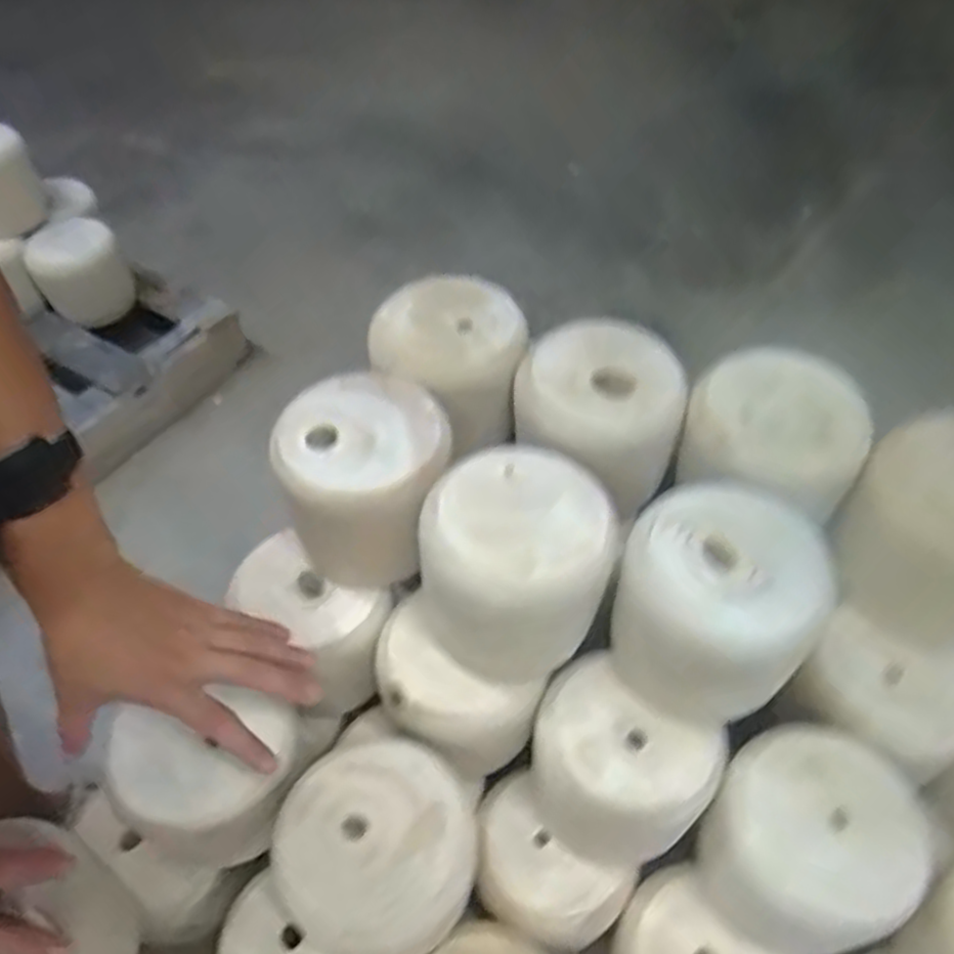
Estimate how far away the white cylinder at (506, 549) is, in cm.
59.7
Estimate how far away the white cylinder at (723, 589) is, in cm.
57.3
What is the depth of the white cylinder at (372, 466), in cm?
66.0
